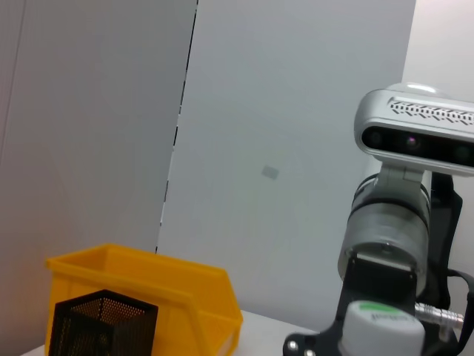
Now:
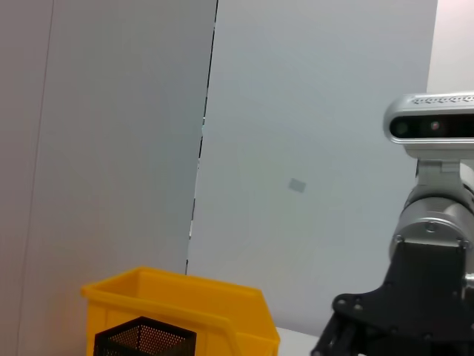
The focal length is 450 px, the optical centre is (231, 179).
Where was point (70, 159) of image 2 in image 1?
[41, 130]
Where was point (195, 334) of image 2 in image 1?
[156, 307]
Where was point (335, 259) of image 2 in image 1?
[303, 247]
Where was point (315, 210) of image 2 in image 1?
[287, 198]
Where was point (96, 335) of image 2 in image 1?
[57, 304]
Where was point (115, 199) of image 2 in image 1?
[86, 174]
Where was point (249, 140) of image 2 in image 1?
[225, 125]
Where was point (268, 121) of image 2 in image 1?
[245, 107]
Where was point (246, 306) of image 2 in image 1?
[211, 286]
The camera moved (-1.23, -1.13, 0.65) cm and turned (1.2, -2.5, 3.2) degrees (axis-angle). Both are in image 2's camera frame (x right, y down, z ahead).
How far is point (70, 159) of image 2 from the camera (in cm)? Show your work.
Same point in image 1: (41, 130)
Lens distortion: small
With the camera's turn undone = (41, 130) rotated by (-1.2, 2.5, -3.2) degrees = (62, 150)
Parallax in y = 150 - 159 = -9 px, too small to triangulate
Estimated depth ≈ 55.9 cm
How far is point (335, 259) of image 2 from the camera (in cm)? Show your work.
Same point in image 1: (303, 247)
Lens distortion: small
With the camera's turn undone = (303, 247) rotated by (-1.2, 2.5, -3.2) degrees = (328, 253)
Parallax in x = 328 - 335 = -7 px, too small to triangulate
Estimated depth ≈ 81.5 cm
